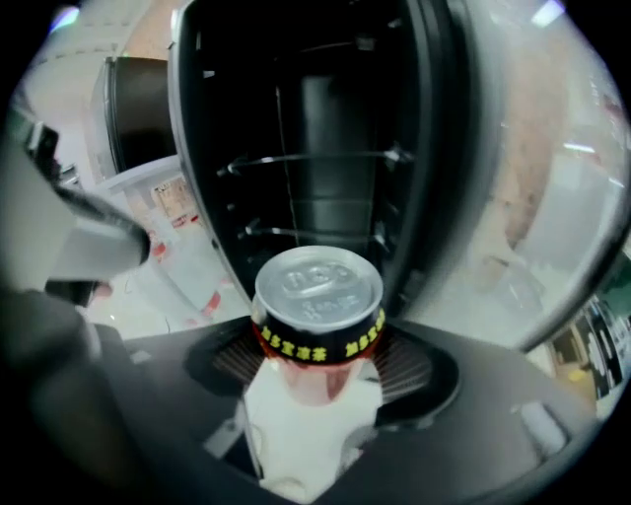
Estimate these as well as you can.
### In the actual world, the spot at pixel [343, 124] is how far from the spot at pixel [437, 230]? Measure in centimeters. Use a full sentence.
Measured in 3D, the distance from the spot at pixel [343, 124] to the spot at pixel [437, 230] is 39.4 cm.

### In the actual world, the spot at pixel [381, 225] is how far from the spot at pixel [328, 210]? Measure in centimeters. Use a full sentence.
Measured in 3D, the distance from the spot at pixel [381, 225] to the spot at pixel [328, 210] is 25.5 cm.

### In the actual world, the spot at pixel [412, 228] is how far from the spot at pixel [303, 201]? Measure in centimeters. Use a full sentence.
Measured in 3D, the distance from the spot at pixel [412, 228] to the spot at pixel [303, 201] is 40.6 cm.

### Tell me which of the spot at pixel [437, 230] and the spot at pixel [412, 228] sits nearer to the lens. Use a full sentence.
In the comparison between the spot at pixel [437, 230] and the spot at pixel [412, 228], the closer to the camera is the spot at pixel [437, 230].

